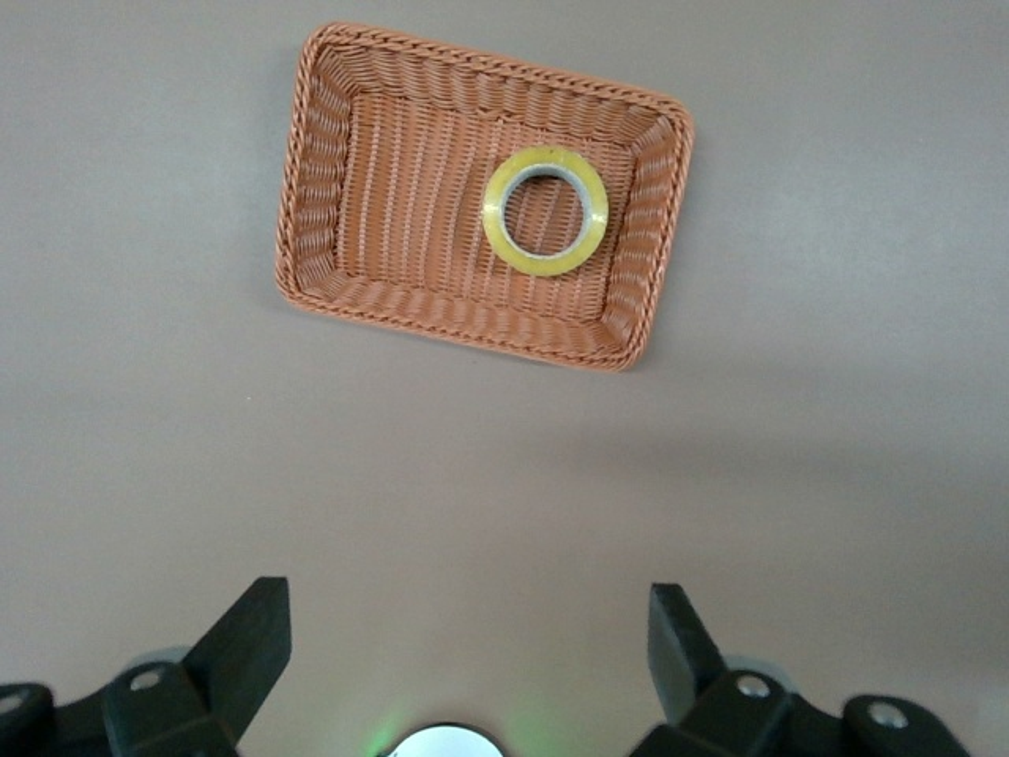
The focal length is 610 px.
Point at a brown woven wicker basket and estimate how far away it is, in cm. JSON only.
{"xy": [404, 125], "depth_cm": 57.3}
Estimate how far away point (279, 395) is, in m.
0.63
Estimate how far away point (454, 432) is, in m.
0.64
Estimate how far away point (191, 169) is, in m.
0.58
